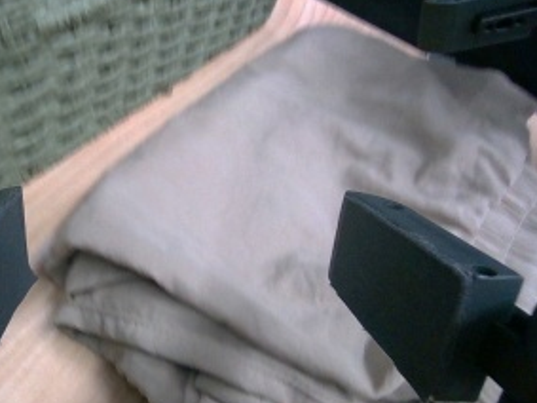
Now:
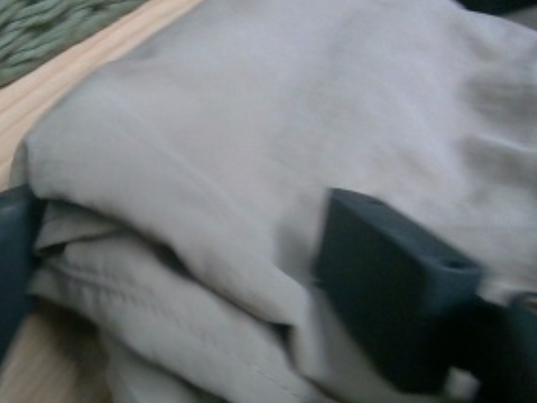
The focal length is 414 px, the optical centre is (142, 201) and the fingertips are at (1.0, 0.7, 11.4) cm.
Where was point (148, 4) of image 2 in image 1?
[136, 116]
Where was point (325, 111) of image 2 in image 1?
[252, 199]
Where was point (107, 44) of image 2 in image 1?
[109, 144]
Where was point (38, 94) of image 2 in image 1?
[63, 180]
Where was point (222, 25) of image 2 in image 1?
[185, 137]
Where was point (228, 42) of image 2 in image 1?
[193, 149]
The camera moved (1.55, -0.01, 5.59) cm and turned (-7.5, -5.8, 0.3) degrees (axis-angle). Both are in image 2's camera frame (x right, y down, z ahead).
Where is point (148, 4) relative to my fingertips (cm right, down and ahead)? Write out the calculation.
In image 1: (136, 116)
Lens distortion: small
Corrected for the turn = (136, 116) rotated by (7.5, 5.8, -0.3) degrees = (178, 57)
Disparity in y = 57 - 4 = 53 px
Pixels from centre = 57 - 201 = -144 px
Depth = (focal length * move down - pixels from centre * move ahead) / disparity = (414 * (-0.01) - (-144) * 5.59) / 53 = (-4.14 - (-804.96)) / 53 = 800.82 / 53 = 15.1 cm
Right of the camera = (x - centre x) * depth / focal length = (148 - 142) * 15.1 / 414 = 0.2 cm
Down from the camera = (y - centre y) * depth / focal length = (4 - 201) * 15.1 / 414 = -7.2 cm
From the fingertips = (right, down, depth) - fingertips = (0.2, -7.2, 15.1) - (1.0, 0.7, 11.4) = (-0.8, -7.9, 3.7) cm
Between the fingers? no
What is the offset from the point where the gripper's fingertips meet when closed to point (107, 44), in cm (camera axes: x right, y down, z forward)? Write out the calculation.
In image 1: (109, 144)
Lens distortion: small
Corrected for the turn = (109, 144) rotated by (7.5, 5.8, -0.3) degrees = (150, 88)
Disparity in y = 88 - 44 = 44 px
Pixels from centre = 88 - 201 = -113 px
Depth = (focal length * move down - pixels from centre * move ahead) / disparity = (414 * (-0.01) - (-113) * 5.59) / 44 = (-4.14 - (-631.67)) / 44 = 627.53 / 44 = 14.3 cm
Right of the camera = (x - centre x) * depth / focal length = (107 - 142) * 14.3 / 414 = -1.2 cm
Down from the camera = (y - centre y) * depth / focal length = (44 - 201) * 14.3 / 414 = -5.4 cm
From the fingertips = (right, down, depth) - fingertips = (-1.2, -5.4, 14.3) - (1.0, 0.7, 11.4) = (-2.2, -6.1, 2.9) cm
Between the fingers? no
